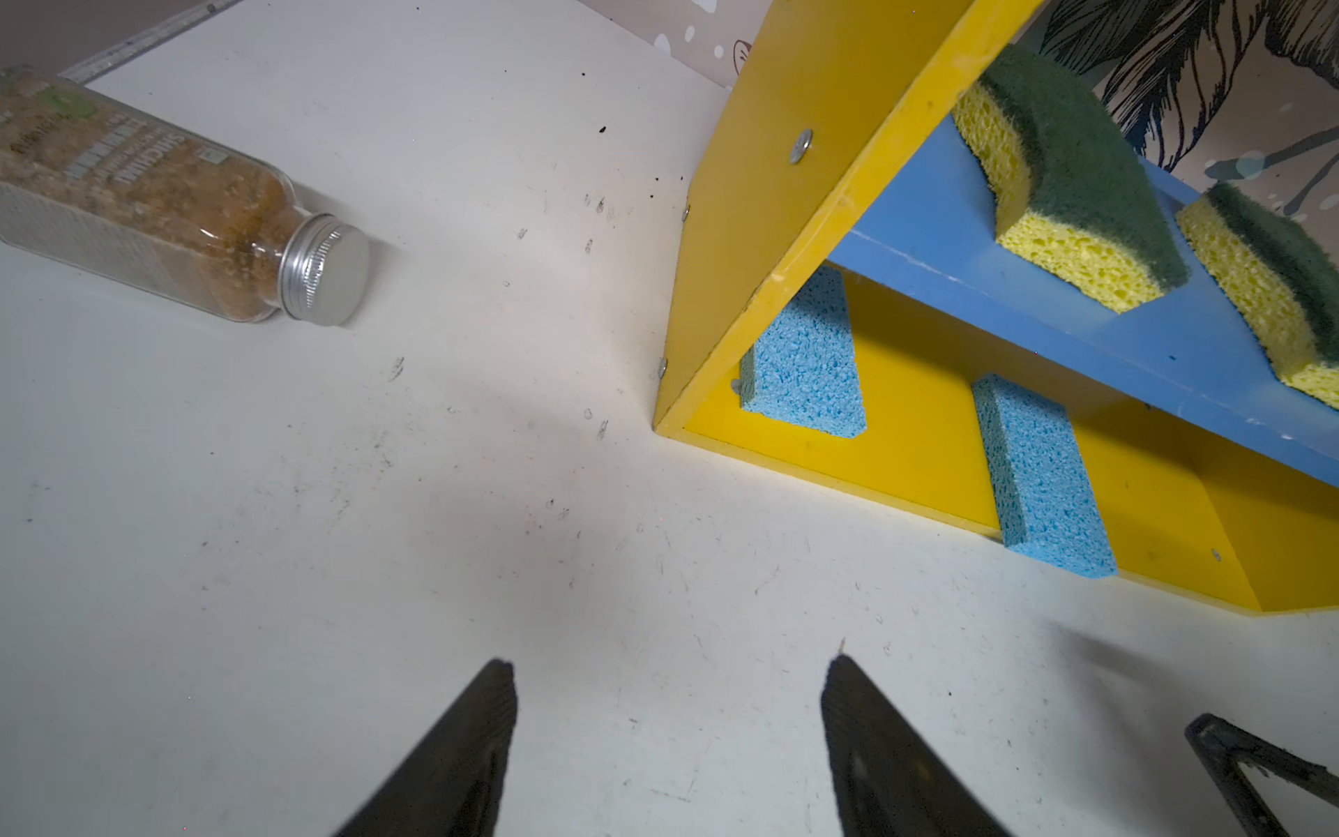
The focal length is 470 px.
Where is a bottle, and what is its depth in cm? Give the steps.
Location: (127, 199)
Opposite edges: (140, 287), (198, 137)
Size in the image = sqrt((198 - 140)**2 + (287 - 137)**2) = 161 px
True size ~ 5.8 cm
Distance = focal length * true size / size in the image = 470 * 5.8 / 161 = 16.9 cm
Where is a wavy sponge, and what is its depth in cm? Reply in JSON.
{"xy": [1081, 219], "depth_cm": 15.5}
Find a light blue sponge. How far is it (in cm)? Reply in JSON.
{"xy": [1053, 527], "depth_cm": 29.4}
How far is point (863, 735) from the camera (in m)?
0.076
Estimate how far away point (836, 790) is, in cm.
8.9
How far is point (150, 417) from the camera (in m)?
0.178
